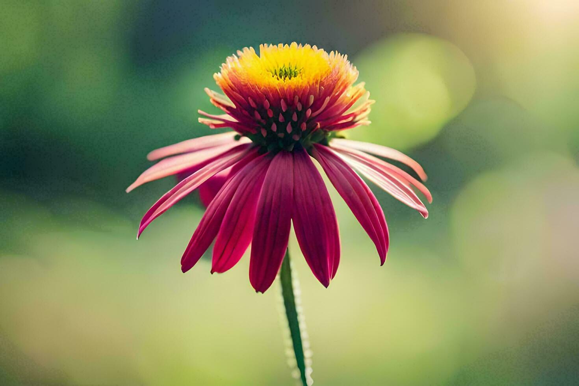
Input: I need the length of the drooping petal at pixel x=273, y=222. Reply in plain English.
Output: 0.033 m, roughly.
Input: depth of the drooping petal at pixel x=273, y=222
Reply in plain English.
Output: About 0.167 m from the camera.
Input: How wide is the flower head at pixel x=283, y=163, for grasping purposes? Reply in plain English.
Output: Looks like 0.069 m.
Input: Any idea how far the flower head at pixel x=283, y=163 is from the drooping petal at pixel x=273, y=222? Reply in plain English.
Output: Roughly 0.020 m.
